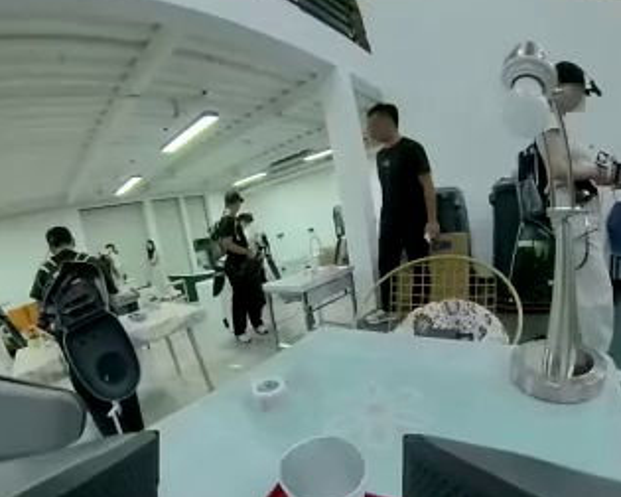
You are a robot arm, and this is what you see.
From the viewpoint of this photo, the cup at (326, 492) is 0.212 metres away.
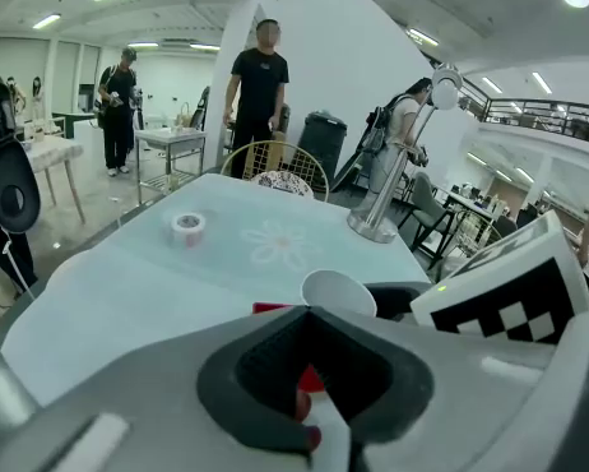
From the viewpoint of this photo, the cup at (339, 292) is 0.204 metres away.
